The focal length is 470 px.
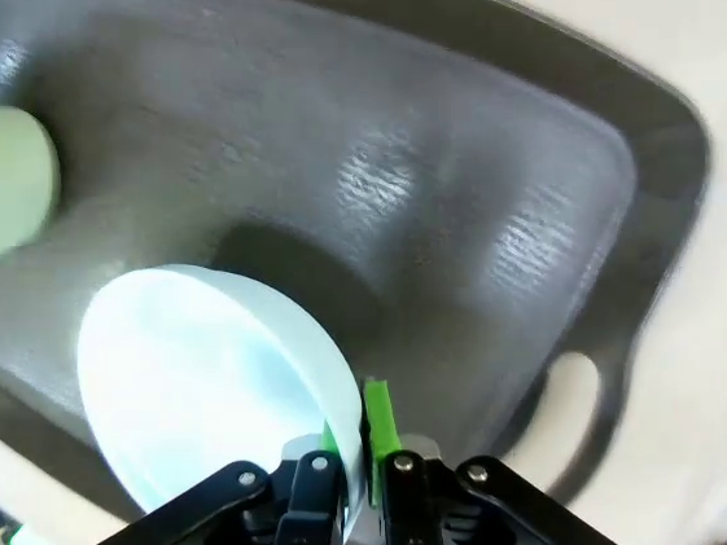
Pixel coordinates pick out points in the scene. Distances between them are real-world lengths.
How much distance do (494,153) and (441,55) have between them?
0.128 ft

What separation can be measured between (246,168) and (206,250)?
0.04m

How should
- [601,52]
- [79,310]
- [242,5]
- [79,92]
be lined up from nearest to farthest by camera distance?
1. [601,52]
2. [242,5]
3. [79,92]
4. [79,310]

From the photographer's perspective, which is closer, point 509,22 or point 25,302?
point 509,22

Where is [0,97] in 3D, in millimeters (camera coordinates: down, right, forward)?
(-89, -182, 174)

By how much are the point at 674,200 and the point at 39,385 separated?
1.053 feet

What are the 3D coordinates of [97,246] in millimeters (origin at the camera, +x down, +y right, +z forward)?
(-12, -119, 187)

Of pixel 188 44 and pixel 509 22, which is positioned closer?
pixel 509 22

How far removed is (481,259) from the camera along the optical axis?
0.17 m

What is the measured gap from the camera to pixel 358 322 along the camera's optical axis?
7.20 inches

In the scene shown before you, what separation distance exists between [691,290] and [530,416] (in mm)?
88

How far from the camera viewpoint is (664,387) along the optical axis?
179mm

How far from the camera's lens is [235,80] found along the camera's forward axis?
157 millimetres

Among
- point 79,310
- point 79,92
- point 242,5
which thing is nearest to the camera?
point 242,5

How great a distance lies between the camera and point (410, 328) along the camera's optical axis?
18.1 cm

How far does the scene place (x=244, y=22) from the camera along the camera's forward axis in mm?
150

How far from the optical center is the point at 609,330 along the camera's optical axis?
15.6cm

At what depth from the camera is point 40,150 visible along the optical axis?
0.535 feet

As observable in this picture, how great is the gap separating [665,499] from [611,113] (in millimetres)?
203

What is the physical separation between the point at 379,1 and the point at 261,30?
0.04 metres

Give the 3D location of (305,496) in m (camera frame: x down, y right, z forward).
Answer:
(0.047, -0.012, 0.090)

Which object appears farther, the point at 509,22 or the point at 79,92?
the point at 79,92

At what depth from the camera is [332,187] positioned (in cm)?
16.6
